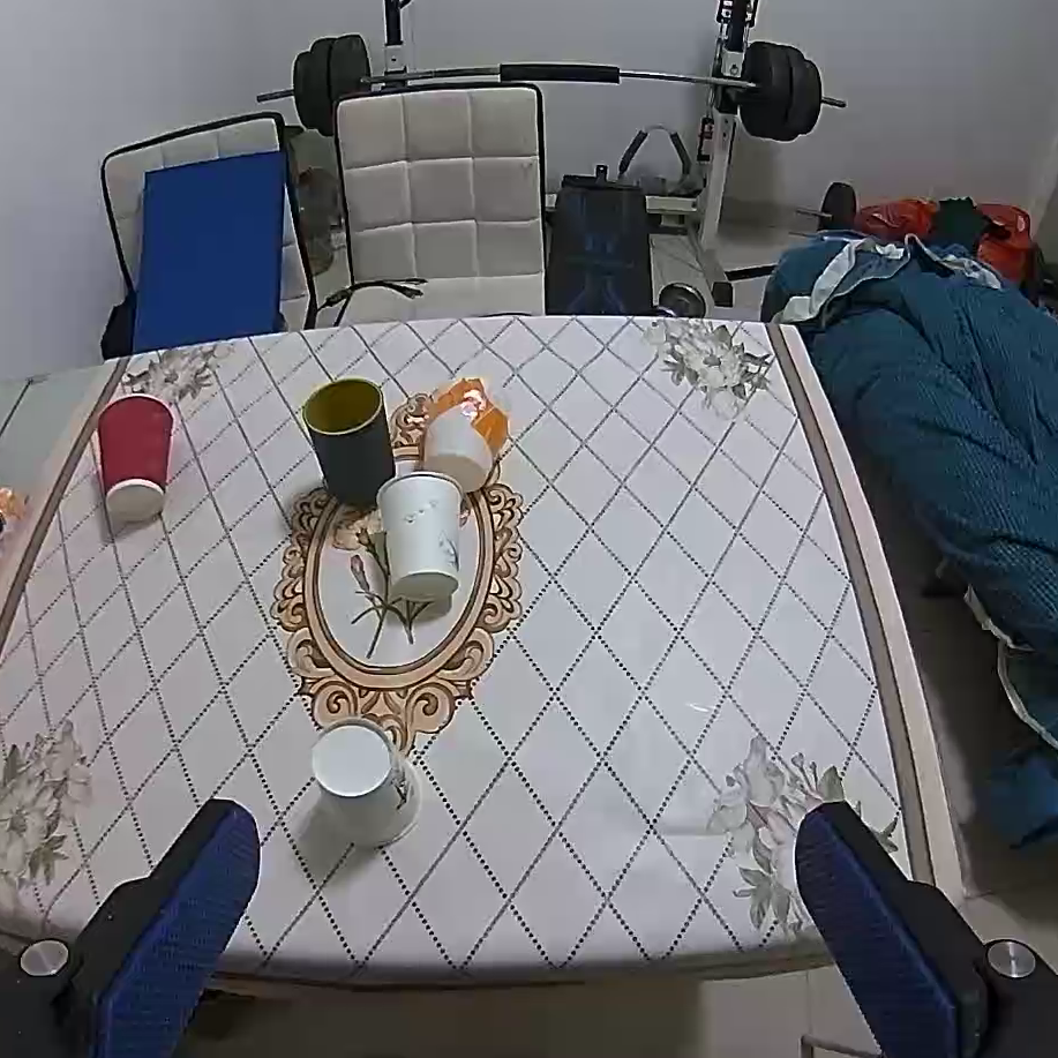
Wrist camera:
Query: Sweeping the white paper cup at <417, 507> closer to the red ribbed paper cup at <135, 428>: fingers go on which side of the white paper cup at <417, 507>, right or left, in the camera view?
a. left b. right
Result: b
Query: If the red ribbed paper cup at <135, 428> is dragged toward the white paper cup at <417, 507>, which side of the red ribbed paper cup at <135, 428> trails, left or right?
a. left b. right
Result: a
